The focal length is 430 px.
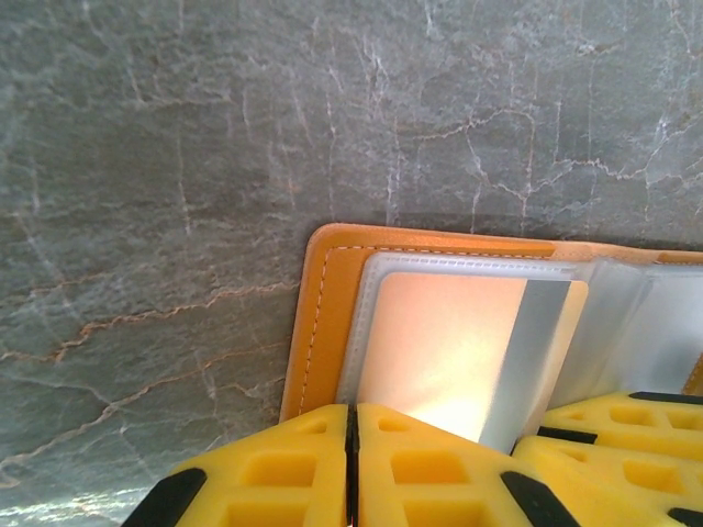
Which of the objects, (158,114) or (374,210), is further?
(374,210)

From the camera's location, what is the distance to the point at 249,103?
0.07 meters

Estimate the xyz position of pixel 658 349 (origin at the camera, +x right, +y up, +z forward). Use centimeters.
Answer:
(9.5, -2.6, 13.0)

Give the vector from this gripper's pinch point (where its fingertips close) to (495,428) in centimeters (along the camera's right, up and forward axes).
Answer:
(3.7, -0.7, 1.5)

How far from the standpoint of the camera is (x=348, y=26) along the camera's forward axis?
0.07m

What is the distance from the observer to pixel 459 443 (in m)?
0.07

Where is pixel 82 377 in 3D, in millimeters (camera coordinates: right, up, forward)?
(-44, -19, 71)

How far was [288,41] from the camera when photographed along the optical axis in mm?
65

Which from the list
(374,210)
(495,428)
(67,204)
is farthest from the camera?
(495,428)

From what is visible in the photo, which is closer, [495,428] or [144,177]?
[144,177]

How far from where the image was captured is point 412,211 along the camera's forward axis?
8.6 cm

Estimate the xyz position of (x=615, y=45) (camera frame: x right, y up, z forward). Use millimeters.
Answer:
(57, 47, 91)

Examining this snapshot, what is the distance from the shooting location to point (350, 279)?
81mm

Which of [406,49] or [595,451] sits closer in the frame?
[406,49]

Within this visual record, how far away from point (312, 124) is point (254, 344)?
1.64 inches

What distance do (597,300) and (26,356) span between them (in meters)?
0.12

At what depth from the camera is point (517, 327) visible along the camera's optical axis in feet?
0.32

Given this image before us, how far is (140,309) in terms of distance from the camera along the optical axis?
0.233ft

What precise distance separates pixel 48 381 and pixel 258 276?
0.123 feet

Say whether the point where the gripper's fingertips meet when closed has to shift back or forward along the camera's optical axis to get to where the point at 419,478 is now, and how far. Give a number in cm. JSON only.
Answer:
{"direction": "back", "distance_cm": 2.2}

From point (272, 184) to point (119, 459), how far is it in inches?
2.31

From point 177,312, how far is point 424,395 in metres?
0.06

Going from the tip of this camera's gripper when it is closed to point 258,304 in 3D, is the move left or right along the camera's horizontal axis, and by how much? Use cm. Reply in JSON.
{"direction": "left", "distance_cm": 1.7}

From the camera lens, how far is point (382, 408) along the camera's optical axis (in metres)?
0.09

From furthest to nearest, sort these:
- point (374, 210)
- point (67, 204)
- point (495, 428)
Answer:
point (495, 428), point (374, 210), point (67, 204)

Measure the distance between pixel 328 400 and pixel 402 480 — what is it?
24 mm

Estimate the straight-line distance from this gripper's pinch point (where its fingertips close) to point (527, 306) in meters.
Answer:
0.05
